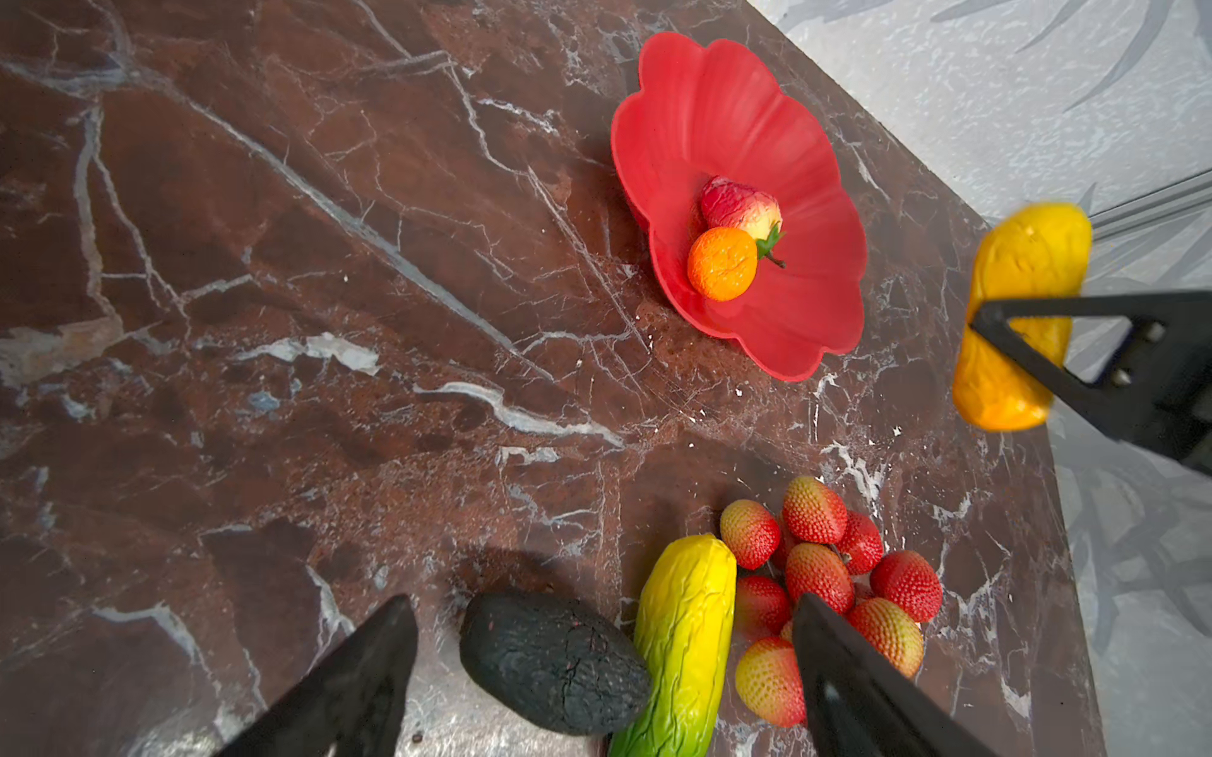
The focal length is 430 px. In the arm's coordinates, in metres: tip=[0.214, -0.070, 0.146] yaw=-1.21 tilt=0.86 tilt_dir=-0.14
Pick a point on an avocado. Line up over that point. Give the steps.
Avocado: at (545, 653)
Where the gripper would land: (461, 554)
Error right in the image ≈ 0.027 m
Error up in the image ≈ -0.035 m
Image right, in the arm's axes = (cos(yaw), sin(yaw)) = (cos(-1.21), sin(-1.21)) = (0.353, -0.936)
Image up, in the arm's axes = (-sin(yaw), cos(yaw)) = (0.936, 0.353)
Move = error right × image right + error up × image up = 0.027 × (0.353, -0.936) + (-0.035) × (0.936, 0.353) = (-0.023, -0.038) m
New position = tip + move = (0.214, -0.070) + (-0.023, -0.038) = (0.191, -0.108) m
Distance to move = √((-0.023)² + (-0.038)²) = 0.044 m
Lined up before the move (within 0.02 m)? 0.044 ≥ 0.02, so no
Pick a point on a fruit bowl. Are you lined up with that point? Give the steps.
Fruit bowl: at (709, 119)
Where the gripper would land: (461, 554)
Error right in the image ≈ 0.172 m
Error up in the image ≈ 0.312 m
Image right, in the arm's axes = (cos(yaw), sin(yaw)) = (cos(-1.21), sin(-1.21)) = (0.353, -0.936)
Image up, in the arm's axes = (-sin(yaw), cos(yaw)) = (0.936, 0.353)
Move = error right × image right + error up × image up = 0.172 × (0.353, -0.936) + 0.312 × (0.936, 0.353) = (0.353, -0.051) m
New position = tip + move = (0.214, -0.070) + (0.353, -0.051) = (0.567, -0.121) m
Distance to move = √(0.353² + (-0.051)²) = 0.357 m
Lined up (within 0.02 m)? 0.357 ≥ 0.02, so no
